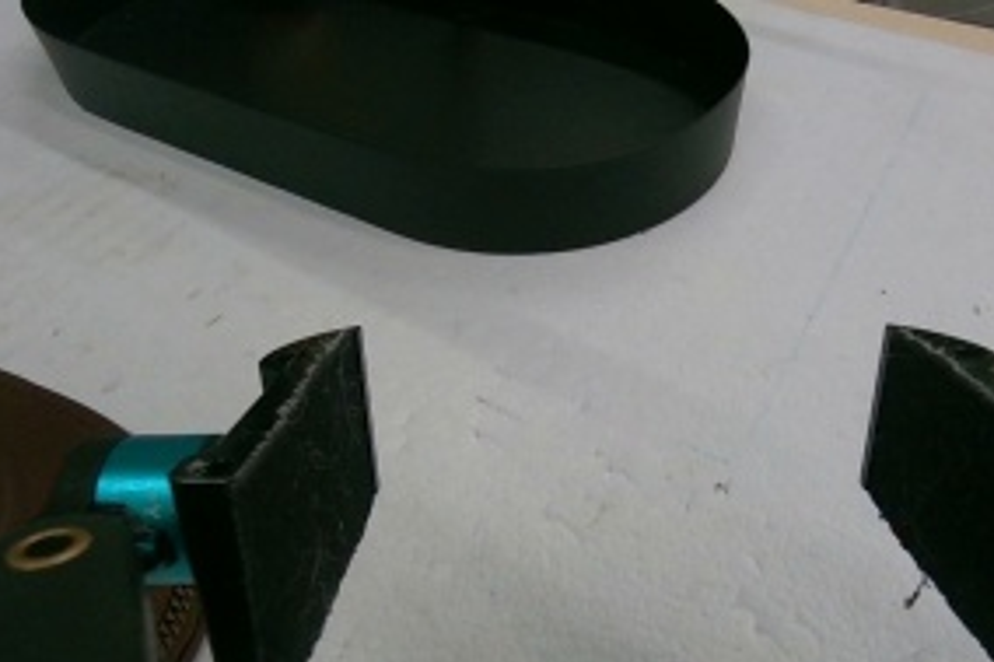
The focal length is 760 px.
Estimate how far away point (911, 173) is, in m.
0.258
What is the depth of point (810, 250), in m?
0.232
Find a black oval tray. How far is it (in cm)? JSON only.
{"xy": [502, 127], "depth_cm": 27.9}
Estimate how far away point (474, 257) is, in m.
0.232
